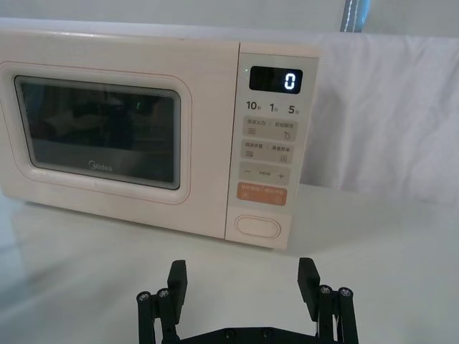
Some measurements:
What is the maximum extent of the button? -> around 0.055 m
Camera distance of the orange key? -> around 0.336 m
Distance of the button at x=257, y=226 relative to the control panel at x=269, y=143? -> around 0.108 m
I want to know how far the control panel is from the camera. -> around 0.312 m
